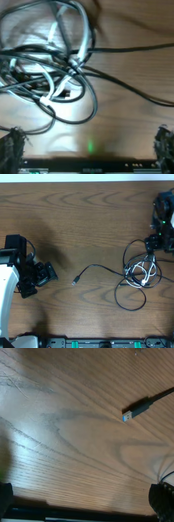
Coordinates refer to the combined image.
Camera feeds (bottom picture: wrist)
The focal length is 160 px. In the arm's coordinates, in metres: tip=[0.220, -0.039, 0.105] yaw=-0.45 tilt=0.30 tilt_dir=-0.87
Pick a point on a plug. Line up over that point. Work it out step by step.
Plug: pixel (137, 411)
Where the gripper would land: (55, 412)
Error right in the image ≈ 0.111 m
Error up in the image ≈ -0.010 m
Image right, in the arm's axes = (cos(yaw), sin(yaw)) = (cos(-0.45), sin(-0.45)) = (0.900, -0.435)
Image up, in the arm's axes = (-sin(yaw), cos(yaw)) = (0.435, 0.900)
Move = error right × image right + error up × image up = 0.111 × (0.900, -0.435) + (-0.010) × (0.435, 0.900) = (0.096, -0.057) m
New position = tip + move = (0.220, -0.039) + (0.096, -0.057) = (0.316, -0.096) m
Distance to move = √(0.096² + (-0.057)²) = 0.112 m
Lined up before the move (within 0.02 m)? 0.112 ≥ 0.02, so no
